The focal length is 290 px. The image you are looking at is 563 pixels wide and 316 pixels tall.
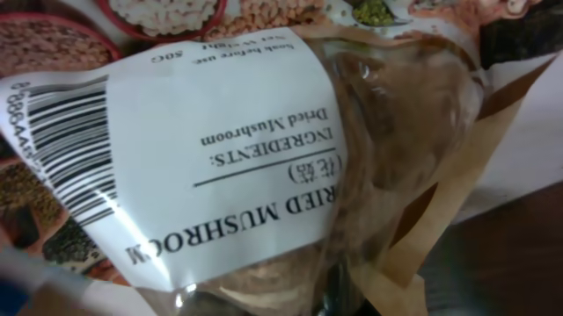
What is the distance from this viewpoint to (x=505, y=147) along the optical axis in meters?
0.50

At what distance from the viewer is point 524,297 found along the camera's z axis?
45.4cm

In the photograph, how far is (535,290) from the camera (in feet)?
1.48

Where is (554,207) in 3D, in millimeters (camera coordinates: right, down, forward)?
(493, 91, 506)

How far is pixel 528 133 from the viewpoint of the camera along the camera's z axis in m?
0.48

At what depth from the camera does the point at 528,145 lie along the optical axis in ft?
1.63

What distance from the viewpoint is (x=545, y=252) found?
1.551 ft

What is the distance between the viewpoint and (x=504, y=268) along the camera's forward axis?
0.50m

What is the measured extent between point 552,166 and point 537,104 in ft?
0.48

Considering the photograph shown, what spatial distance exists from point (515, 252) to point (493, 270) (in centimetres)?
4.9

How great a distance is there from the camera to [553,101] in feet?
1.47

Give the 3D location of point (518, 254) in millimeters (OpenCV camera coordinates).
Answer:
(420, 172, 495)

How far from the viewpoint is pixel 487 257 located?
0.53 m

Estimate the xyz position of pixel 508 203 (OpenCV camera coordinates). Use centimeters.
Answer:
(45.8, 9.3, 56.5)

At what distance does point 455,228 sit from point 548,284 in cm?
17.2

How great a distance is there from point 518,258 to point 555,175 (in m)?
0.18
